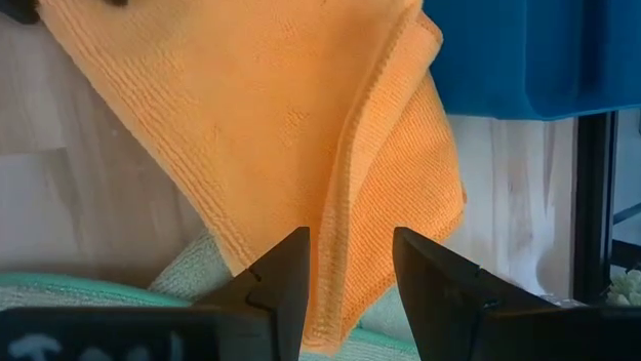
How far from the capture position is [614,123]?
271 millimetres

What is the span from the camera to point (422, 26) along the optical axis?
0.146 meters

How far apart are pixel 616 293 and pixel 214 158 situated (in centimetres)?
26.7

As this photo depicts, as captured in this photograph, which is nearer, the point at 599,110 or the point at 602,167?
the point at 599,110

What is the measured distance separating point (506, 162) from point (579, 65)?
0.113 meters

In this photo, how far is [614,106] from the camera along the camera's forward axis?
0.587 feet

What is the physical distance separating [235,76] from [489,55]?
0.381 feet

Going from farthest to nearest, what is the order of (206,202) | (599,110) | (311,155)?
(599,110), (311,155), (206,202)

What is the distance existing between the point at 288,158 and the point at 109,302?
3.52 inches

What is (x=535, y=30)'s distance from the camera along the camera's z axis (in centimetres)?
24.2

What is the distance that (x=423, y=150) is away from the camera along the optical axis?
150 millimetres

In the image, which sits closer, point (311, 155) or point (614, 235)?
point (311, 155)

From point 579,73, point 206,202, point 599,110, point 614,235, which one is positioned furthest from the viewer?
point 614,235

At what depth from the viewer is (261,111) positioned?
0.451ft

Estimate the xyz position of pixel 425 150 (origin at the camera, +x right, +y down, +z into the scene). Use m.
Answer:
(0.048, -0.014, 0.150)

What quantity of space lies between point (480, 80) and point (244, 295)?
15.3 cm

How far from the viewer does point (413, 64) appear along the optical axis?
14.5 centimetres

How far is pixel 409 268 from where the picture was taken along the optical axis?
0.089m

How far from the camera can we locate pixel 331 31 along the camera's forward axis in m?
0.154

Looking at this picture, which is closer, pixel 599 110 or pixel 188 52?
pixel 188 52

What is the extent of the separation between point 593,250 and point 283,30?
329 mm

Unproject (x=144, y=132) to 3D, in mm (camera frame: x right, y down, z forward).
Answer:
(-59, -16, 111)

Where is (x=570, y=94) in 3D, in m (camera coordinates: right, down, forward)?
(0.203, -0.070, 0.265)
